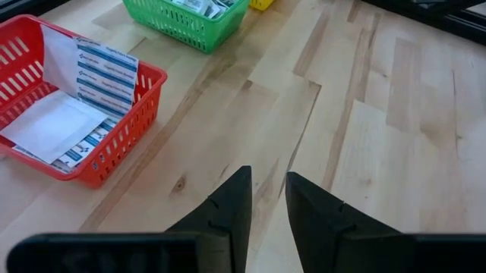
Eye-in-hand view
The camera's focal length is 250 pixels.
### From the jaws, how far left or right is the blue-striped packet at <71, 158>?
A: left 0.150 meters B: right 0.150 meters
A

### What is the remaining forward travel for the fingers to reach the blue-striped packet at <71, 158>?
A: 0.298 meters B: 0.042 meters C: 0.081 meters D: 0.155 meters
C

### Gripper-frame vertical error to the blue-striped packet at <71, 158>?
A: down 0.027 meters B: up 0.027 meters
A

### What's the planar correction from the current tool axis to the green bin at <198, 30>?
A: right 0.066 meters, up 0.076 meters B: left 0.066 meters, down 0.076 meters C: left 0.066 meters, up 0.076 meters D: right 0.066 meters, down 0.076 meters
C

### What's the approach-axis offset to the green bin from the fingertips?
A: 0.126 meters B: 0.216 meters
B

